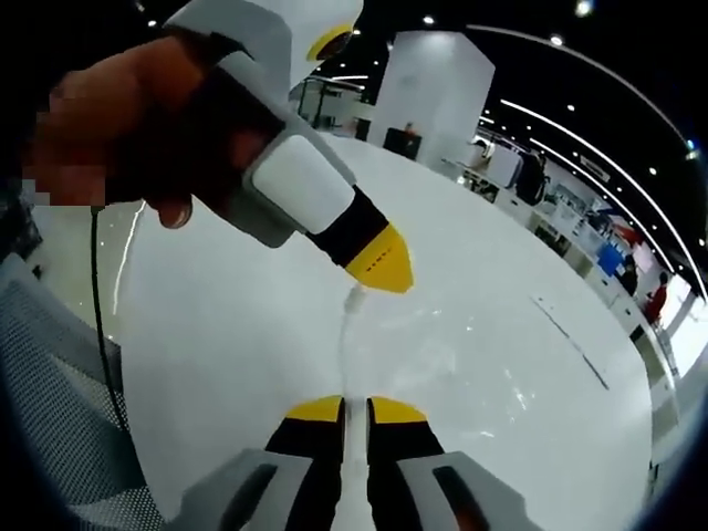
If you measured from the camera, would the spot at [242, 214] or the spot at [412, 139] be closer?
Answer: the spot at [242, 214]
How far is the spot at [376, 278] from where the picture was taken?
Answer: 97 mm
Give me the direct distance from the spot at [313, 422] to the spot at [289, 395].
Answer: 96 mm
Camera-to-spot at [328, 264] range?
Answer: 287 mm
